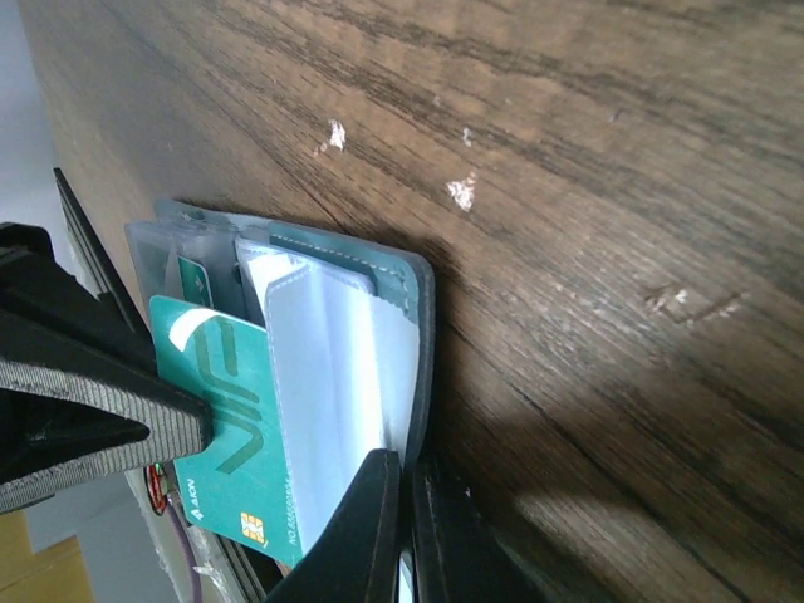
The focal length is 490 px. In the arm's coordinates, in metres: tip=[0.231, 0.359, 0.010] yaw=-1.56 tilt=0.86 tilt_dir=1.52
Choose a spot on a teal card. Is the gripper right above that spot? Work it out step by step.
Teal card: at (233, 427)
Going straight down, the gripper lands at: (407, 478)
Error right in the image ≈ -0.059 m
Error up in the image ≈ -0.015 m (measured parallel to the ground, though from here the point appears above the landing spot)
Image right, in the arm's axes = (cos(yaw), sin(yaw)) = (cos(-1.56), sin(-1.56)) = (0.011, -1.000)
Image up, in the arm's axes = (-sin(yaw), cos(yaw)) = (1.000, 0.011)
Move = error right × image right + error up × image up = -0.059 × (0.011, -1.000) + (-0.015) × (1.000, 0.011) = (-0.016, 0.059) m
Target = tip + move = (0.231, 0.359) + (-0.016, 0.059) = (0.215, 0.418) m
Distance to move = √((-0.016)² + 0.059²) = 0.061 m
Lined up (within 0.02 m)? 0.061 ≥ 0.02, so no
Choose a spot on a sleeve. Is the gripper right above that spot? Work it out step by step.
Sleeve: at (341, 364)
Going straight down, the gripper lands at: (407, 478)
Error right in the image ≈ -0.018 m
Error up in the image ≈ 0.018 m
Image right, in the arm's axes = (cos(yaw), sin(yaw)) = (cos(-1.56), sin(-1.56)) = (0.011, -1.000)
Image up, in the arm's axes = (-sin(yaw), cos(yaw)) = (1.000, 0.011)
Move = error right × image right + error up × image up = -0.018 × (0.011, -1.000) + 0.018 × (1.000, 0.011) = (0.018, 0.018) m
Target = tip + move = (0.231, 0.359) + (0.018, 0.018) = (0.249, 0.377) m
Distance to move = √(0.018² + 0.018²) = 0.025 m
Lined up (within 0.02 m)? 0.025 ≥ 0.02, so no
